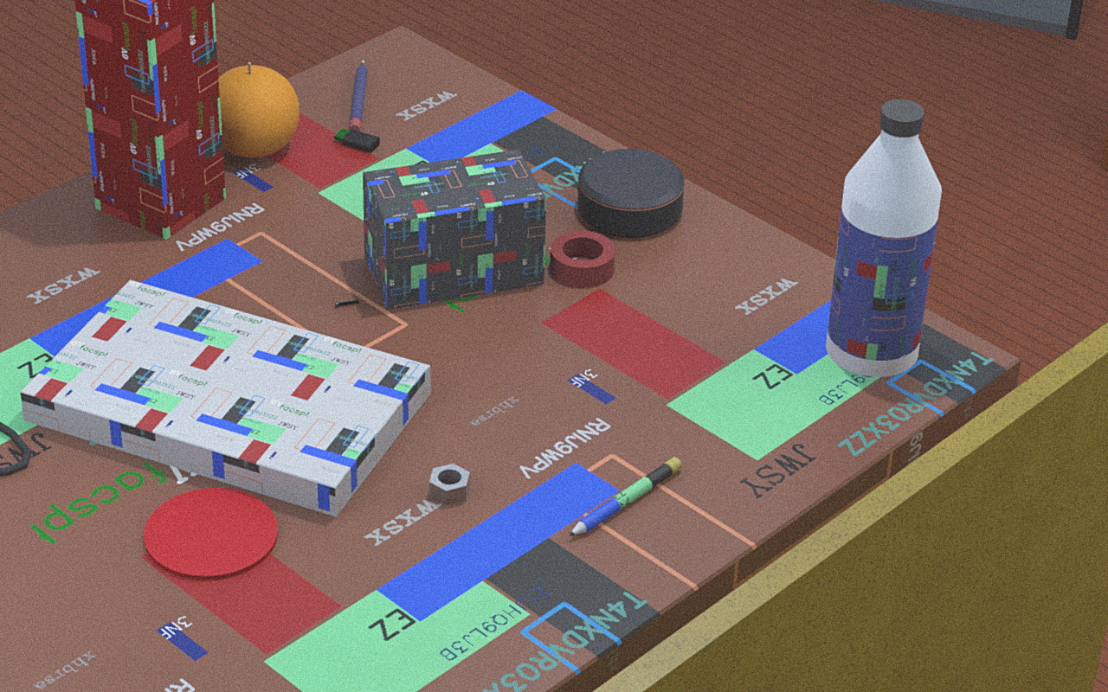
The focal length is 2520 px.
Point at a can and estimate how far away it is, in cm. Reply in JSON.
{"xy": [630, 193], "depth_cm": 199.2}
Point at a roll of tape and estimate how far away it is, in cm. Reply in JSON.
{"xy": [580, 269], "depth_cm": 193.7}
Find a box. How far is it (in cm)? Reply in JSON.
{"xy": [454, 228], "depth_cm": 189.1}
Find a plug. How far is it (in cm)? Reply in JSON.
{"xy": [357, 140], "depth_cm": 209.2}
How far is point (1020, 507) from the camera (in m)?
1.732
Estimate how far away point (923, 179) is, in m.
1.782
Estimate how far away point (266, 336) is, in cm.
184.1
